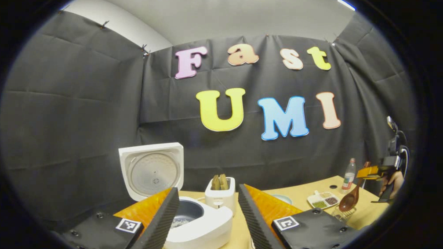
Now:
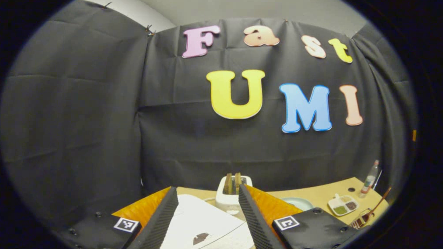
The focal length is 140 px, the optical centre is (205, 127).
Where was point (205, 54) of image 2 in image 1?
[194, 75]
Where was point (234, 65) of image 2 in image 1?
[219, 84]
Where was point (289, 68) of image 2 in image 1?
[267, 83]
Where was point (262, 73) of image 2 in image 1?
[242, 91]
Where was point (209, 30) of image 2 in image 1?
[198, 51]
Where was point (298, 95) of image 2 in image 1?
[275, 107]
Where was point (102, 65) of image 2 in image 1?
[106, 86]
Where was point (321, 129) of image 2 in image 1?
[298, 135]
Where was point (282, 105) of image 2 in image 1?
[261, 117]
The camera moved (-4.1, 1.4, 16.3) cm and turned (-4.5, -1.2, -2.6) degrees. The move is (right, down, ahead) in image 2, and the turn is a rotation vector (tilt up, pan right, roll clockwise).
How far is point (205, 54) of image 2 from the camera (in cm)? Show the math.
Same point in image 1: (194, 75)
Lens distortion: too large to triangulate
Depth by eye ≈ 84.4 cm
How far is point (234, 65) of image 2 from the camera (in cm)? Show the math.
Same point in image 1: (219, 84)
Lens distortion: too large to triangulate
Depth by eye ≈ 78.3 cm
